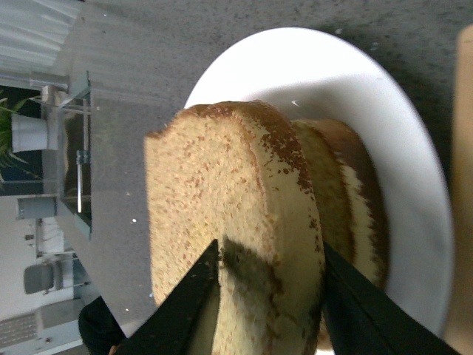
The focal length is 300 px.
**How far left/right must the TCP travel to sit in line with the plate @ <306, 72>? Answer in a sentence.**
Laterally, the plate @ <306, 72> lies away from the gripper tips by 23 mm to the right.

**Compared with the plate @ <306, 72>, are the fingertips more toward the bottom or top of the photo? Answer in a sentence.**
The fingertips are nearer the bottom of the photo than the plate @ <306, 72>.

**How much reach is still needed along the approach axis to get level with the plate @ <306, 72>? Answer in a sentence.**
The forward offset of the plate @ <306, 72> from the gripper's fingertips along the gripper's pointing direction is 62 mm.

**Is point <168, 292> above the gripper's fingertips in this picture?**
No.

